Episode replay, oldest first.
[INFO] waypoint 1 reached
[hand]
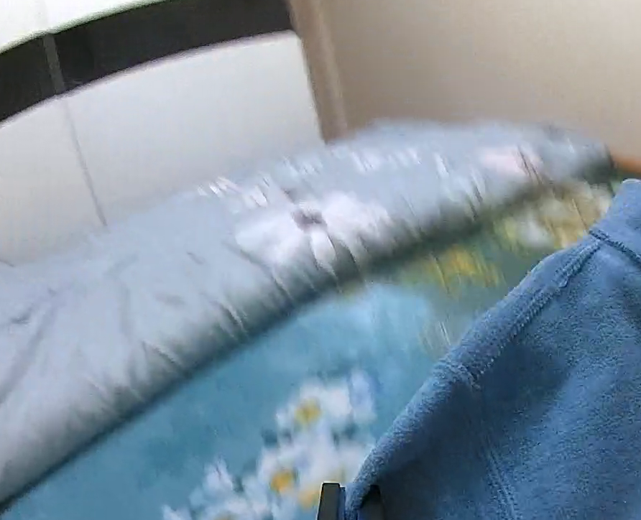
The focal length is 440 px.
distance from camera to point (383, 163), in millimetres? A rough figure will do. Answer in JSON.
{"answer_mm": 875}

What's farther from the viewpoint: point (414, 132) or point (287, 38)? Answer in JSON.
{"answer": "point (287, 38)"}

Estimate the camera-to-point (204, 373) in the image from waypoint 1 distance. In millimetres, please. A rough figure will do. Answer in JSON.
{"answer_mm": 483}

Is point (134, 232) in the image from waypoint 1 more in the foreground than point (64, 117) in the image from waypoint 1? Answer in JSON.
{"answer": true}

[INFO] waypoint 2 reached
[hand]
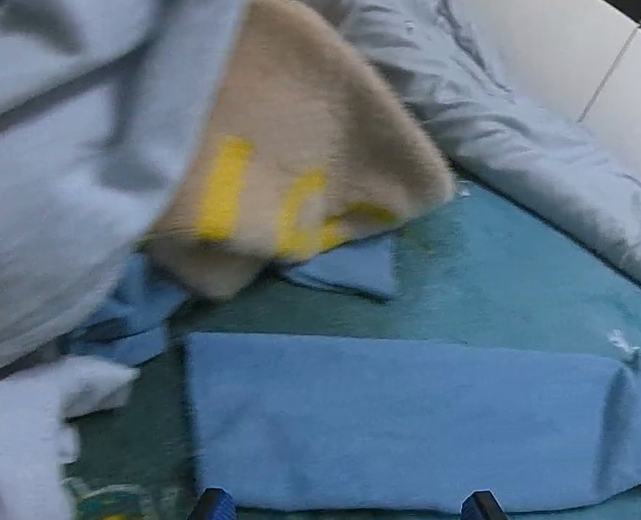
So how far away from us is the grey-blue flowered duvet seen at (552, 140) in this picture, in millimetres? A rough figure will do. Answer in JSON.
{"answer_mm": 577}

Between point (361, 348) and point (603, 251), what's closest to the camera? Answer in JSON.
{"answer": "point (361, 348)"}

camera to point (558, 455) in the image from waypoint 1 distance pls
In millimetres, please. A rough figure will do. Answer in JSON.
{"answer_mm": 98}

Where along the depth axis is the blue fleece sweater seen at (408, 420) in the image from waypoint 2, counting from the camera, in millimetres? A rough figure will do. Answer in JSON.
{"answer_mm": 199}

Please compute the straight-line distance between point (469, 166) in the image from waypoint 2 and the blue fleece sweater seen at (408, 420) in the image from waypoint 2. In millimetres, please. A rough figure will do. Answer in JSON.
{"answer_mm": 377}

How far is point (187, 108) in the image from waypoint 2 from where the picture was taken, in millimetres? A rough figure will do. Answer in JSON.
{"answer_mm": 119}

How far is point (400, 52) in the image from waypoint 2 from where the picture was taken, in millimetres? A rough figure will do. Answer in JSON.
{"answer_mm": 470}

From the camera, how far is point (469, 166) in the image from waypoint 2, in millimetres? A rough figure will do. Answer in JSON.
{"answer_mm": 495}

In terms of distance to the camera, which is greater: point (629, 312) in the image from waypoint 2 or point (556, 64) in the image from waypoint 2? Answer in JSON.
{"answer": "point (556, 64) in the image from waypoint 2"}

